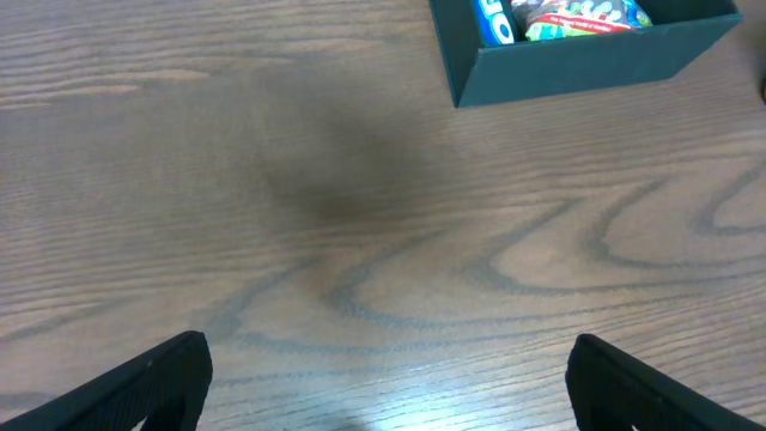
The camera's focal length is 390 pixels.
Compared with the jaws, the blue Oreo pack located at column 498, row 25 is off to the right.
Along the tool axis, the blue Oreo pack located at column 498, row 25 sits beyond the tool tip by 27.1 centimeters.
